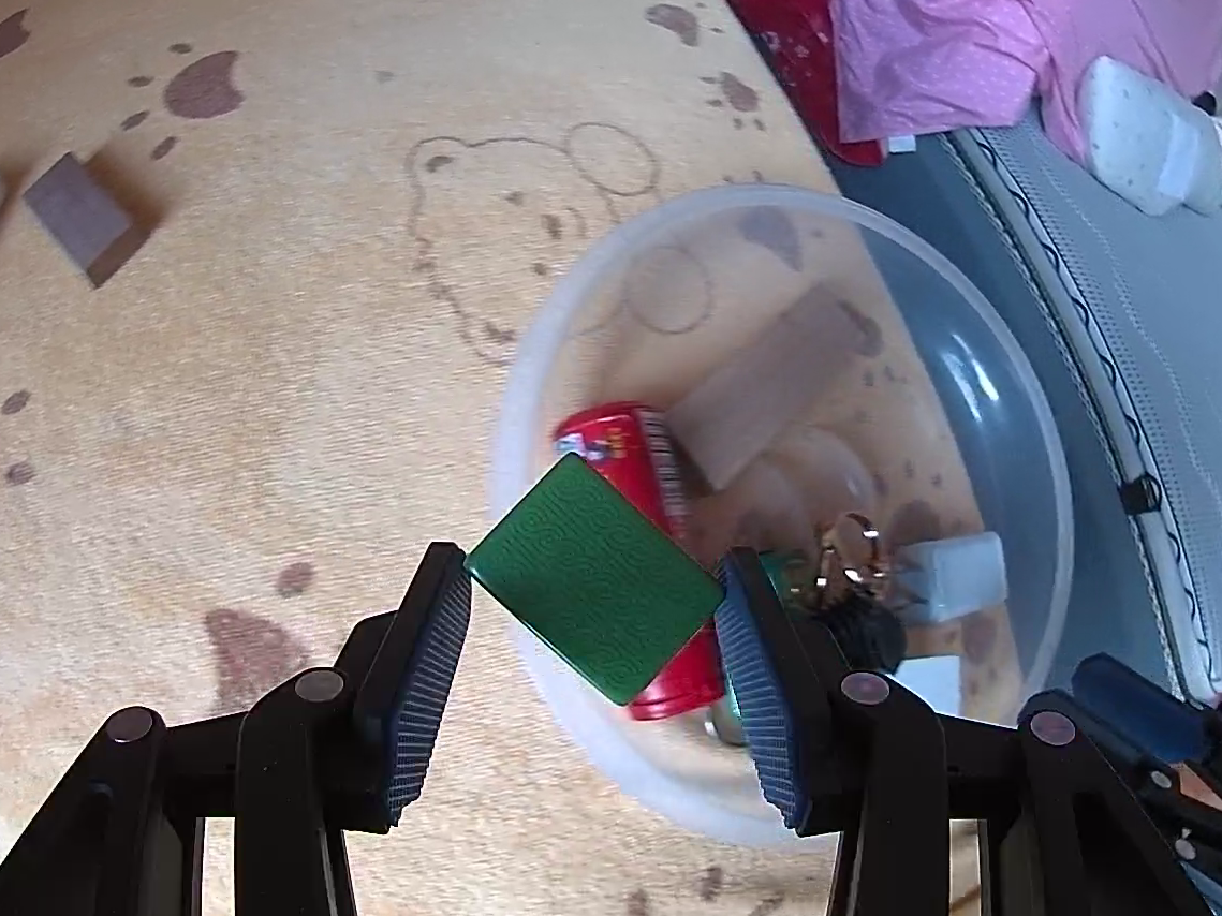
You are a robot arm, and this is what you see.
<question>I'm wondering whether the green block at <577, 563> is less wide than 2 cm.</question>
<answer>No.</answer>
<question>Say which is nearer to the lens: the dark brown block at <89, 224> or the green block at <577, 563>.</question>
<answer>The green block.</answer>
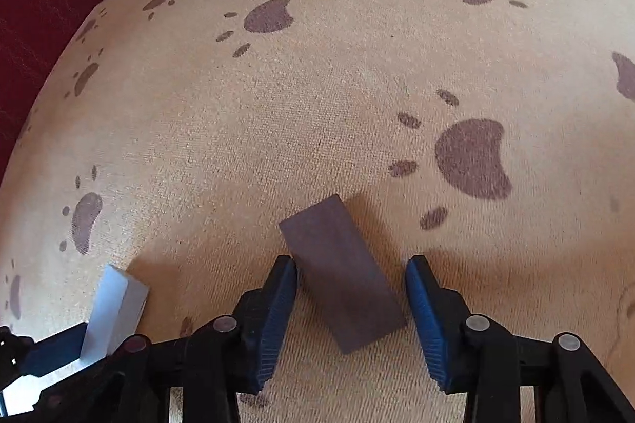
<question>I'm wondering whether the wooden block at <355, 298> is less wide than 6 cm.</question>
<answer>Yes.</answer>
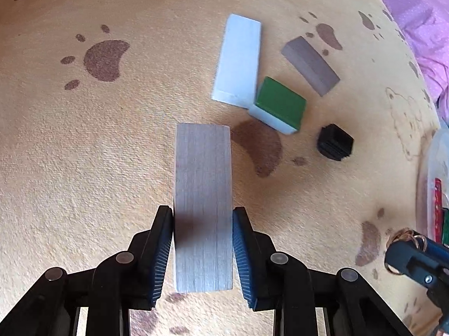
<question>I'm wondering whether the pale grey block at <203, 170> is less wide than 6 cm.</question>
<answer>Yes.</answer>
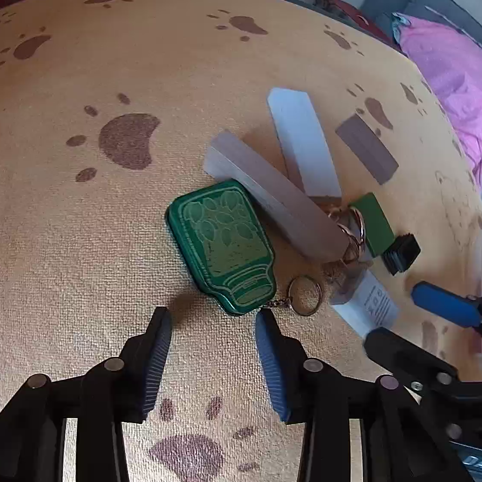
<question>I'm wondering whether the green tin is less wide than 7 cm.</question>
<answer>Yes.</answer>
